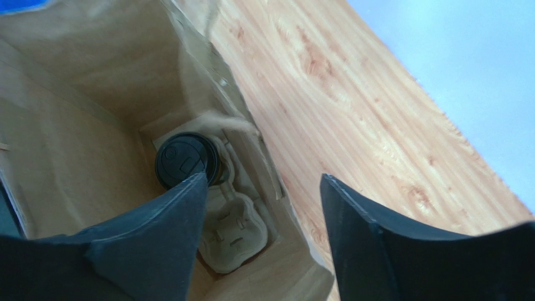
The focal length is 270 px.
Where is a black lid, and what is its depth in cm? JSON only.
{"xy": [186, 157], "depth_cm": 36.2}
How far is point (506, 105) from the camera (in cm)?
41.5
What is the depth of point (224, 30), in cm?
54.7
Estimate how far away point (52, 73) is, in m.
0.244
